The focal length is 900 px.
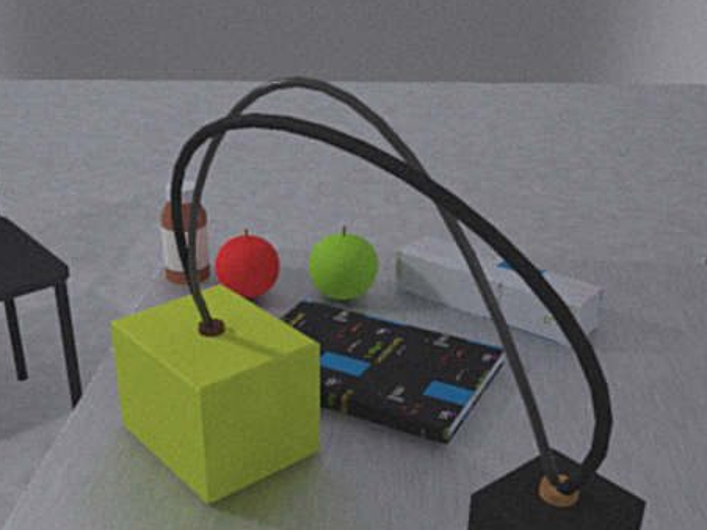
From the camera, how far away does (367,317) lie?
0.810 m

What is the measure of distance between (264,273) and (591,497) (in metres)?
0.484

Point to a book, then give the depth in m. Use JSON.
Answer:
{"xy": [395, 370], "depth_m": 0.728}

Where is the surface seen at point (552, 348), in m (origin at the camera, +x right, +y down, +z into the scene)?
(0.169, 0.073, 0.795)

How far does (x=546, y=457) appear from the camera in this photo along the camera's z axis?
40.7 centimetres

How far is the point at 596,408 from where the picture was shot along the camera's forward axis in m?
0.359

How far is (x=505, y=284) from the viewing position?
2.679ft

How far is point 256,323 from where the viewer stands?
0.632 m

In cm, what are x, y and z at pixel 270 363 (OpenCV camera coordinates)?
(-5.5, 6.4, 58.6)

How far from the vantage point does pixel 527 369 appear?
76.3 centimetres

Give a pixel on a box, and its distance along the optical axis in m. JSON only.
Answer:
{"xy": [456, 289], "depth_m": 0.851}

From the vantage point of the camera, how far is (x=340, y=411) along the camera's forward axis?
2.283 feet

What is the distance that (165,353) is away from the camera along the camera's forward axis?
592 mm
